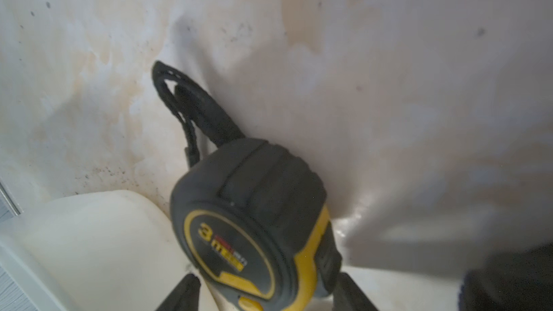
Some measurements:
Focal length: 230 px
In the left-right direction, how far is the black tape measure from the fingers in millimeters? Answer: Left: 15 mm
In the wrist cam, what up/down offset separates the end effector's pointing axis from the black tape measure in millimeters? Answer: Up: 40 mm
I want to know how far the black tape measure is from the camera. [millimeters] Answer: 71 mm
